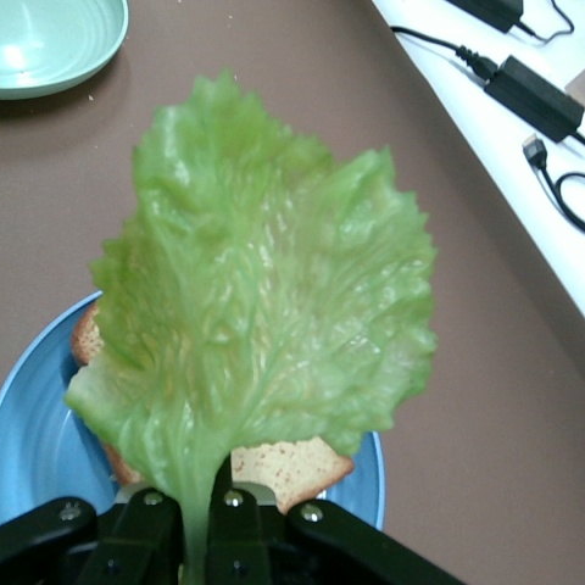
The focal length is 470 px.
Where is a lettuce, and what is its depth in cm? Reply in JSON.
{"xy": [258, 317], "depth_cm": 12.3}
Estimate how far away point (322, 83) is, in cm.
43.9
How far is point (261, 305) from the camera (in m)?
0.123
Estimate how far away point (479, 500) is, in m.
0.295
